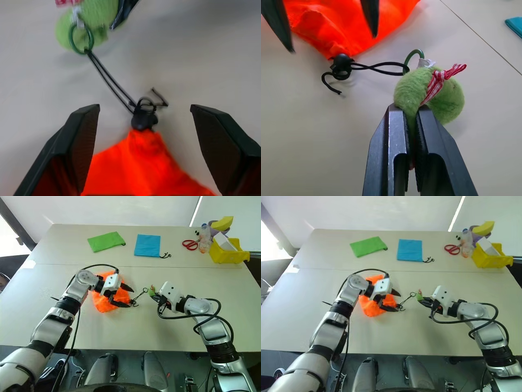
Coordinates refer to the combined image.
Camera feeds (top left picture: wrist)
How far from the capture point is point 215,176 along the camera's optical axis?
0.07 meters

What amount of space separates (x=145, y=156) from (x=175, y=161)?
2.1cm

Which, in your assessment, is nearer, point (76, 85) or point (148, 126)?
point (148, 126)

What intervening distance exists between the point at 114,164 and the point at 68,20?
0.380 ft

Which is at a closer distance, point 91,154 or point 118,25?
point 91,154

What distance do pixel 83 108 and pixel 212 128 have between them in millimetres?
69

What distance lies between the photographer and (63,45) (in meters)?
0.15

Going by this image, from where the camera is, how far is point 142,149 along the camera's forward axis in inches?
4.31

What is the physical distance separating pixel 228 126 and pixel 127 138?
0.07 metres

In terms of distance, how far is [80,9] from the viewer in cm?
12.1

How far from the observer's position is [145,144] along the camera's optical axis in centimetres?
11.0

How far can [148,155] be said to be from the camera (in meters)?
0.11

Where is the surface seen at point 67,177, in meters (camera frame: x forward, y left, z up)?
(0.062, 0.024, -0.030)

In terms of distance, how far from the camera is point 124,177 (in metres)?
0.11

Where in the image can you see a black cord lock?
[143,120]

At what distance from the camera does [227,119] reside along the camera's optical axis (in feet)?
0.24

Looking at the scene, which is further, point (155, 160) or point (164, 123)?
point (164, 123)

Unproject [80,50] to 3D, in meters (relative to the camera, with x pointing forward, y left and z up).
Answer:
(0.142, 0.044, 0.043)
